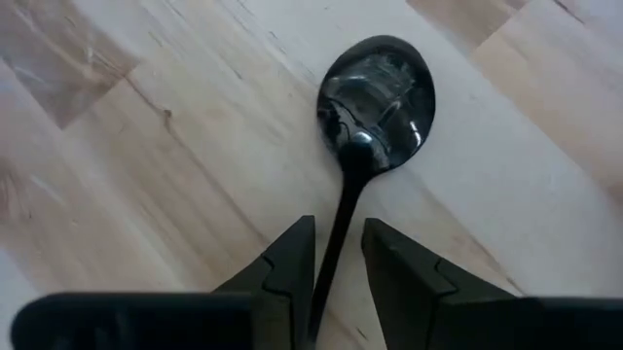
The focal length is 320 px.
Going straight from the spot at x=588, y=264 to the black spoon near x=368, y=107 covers 91 mm.
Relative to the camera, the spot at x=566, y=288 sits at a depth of 104 mm.
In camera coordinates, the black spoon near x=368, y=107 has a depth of 104 mm.
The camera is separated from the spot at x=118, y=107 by 122 mm.
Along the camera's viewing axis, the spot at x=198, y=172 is 117 mm out.
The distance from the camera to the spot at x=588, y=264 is 105 mm.
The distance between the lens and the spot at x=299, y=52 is 119 mm.
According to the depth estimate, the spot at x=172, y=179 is 117 mm from the camera.
